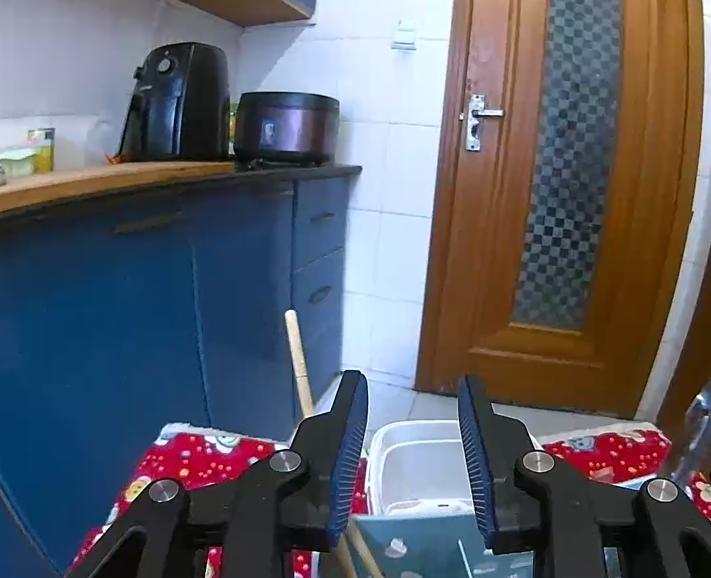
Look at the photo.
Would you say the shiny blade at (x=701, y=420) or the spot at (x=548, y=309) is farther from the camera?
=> spot at (x=548, y=309)
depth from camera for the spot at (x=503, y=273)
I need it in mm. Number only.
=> 1262
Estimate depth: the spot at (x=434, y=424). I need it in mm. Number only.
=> 312
